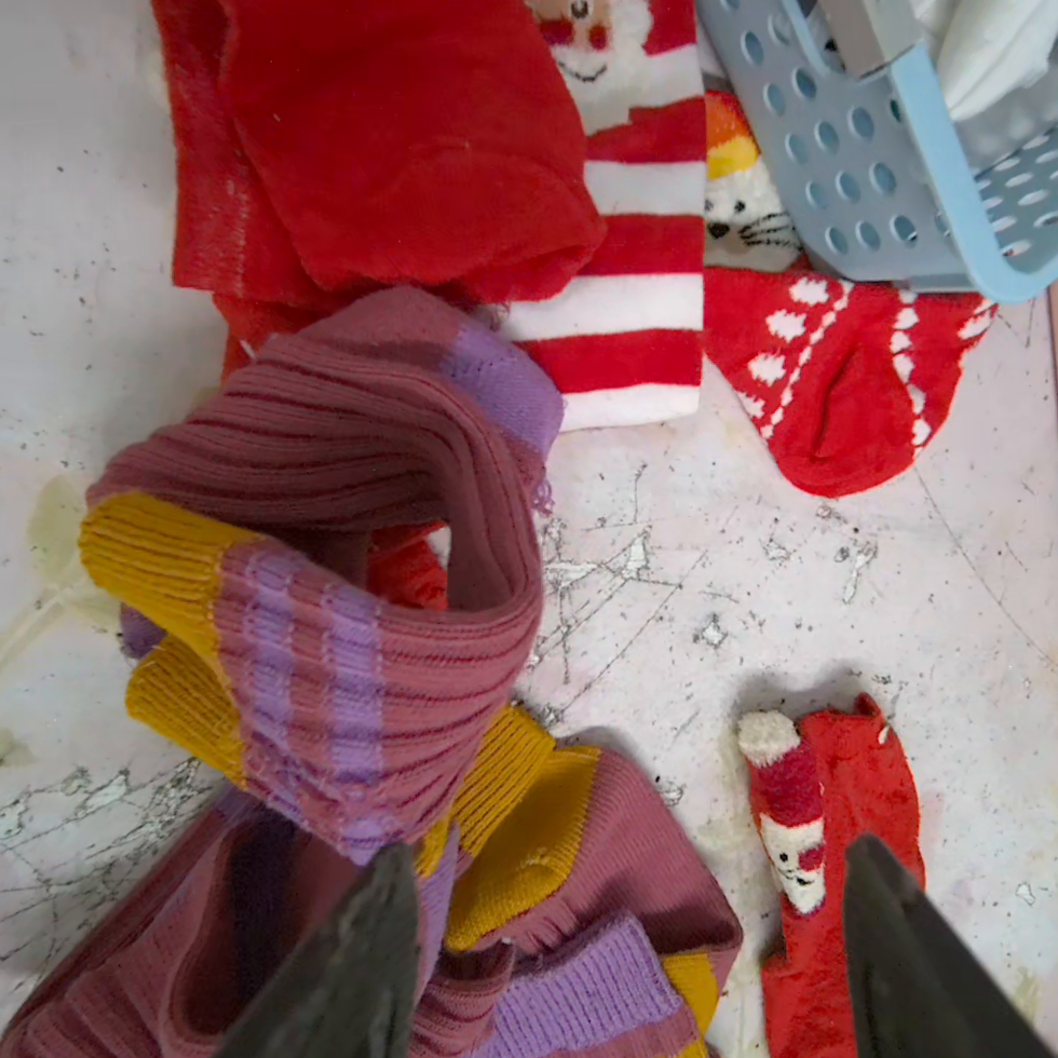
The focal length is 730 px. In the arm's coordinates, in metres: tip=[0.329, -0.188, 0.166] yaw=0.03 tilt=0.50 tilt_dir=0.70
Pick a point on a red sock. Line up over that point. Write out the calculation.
Red sock: pixel (836, 356)
Spot straight below the gripper: (516, 688)
Gap right in the image ≈ 0.132 m
Gap up in the image ≈ 0.060 m
Image right, in the arm's axes = (cos(yaw), sin(yaw)) = (cos(0.03), sin(0.03)) = (1.000, 0.030)
Image up, in the arm's axes = (-sin(yaw), cos(yaw)) = (-0.030, 1.000)
Move = gap right · image right + gap up · image up = 0.132 · (1.000, 0.030) + 0.060 · (-0.030, 1.000) = (0.130, 0.064) m
Target = tip + move = (0.329, -0.188) + (0.130, 0.064) = (0.459, -0.124) m
Distance to move = √(0.130² + 0.064²) = 0.145 m
Already lined up (within 0.02 m)? 0.145 ≥ 0.02, so no
